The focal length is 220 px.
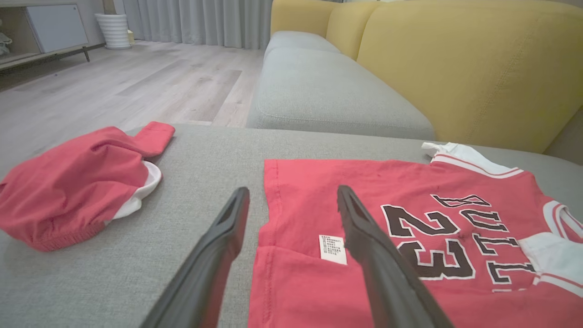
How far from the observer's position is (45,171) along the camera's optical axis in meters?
0.194

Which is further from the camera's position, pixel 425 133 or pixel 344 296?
pixel 425 133

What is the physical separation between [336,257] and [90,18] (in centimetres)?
368.0

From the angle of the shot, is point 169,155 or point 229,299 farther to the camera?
point 169,155

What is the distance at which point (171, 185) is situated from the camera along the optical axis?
0.281 metres

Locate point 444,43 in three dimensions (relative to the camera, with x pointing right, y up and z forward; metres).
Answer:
(0.492, 0.422, 0.695)

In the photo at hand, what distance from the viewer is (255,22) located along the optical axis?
125.74 inches

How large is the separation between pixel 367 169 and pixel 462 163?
160 mm

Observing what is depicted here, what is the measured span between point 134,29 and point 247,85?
2.708 m

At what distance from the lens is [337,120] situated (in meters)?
0.608

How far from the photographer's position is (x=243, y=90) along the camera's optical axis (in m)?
1.771

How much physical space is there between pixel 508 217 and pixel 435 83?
60.2cm

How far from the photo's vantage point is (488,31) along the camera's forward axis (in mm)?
550

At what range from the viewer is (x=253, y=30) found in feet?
10.671

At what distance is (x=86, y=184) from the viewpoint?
21.6 centimetres

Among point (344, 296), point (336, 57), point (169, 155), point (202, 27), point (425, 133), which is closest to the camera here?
point (344, 296)

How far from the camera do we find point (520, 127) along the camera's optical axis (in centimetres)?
56.6

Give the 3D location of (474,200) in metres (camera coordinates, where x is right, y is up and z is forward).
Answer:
(0.238, -0.034, 0.282)

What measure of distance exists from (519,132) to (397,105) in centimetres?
32.6

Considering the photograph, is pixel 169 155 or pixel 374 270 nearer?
pixel 374 270

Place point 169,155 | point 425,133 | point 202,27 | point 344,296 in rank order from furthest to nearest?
1. point 202,27
2. point 425,133
3. point 169,155
4. point 344,296

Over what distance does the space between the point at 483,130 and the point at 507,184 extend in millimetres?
352

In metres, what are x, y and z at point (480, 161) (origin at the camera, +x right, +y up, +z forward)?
(0.322, 0.022, 0.369)
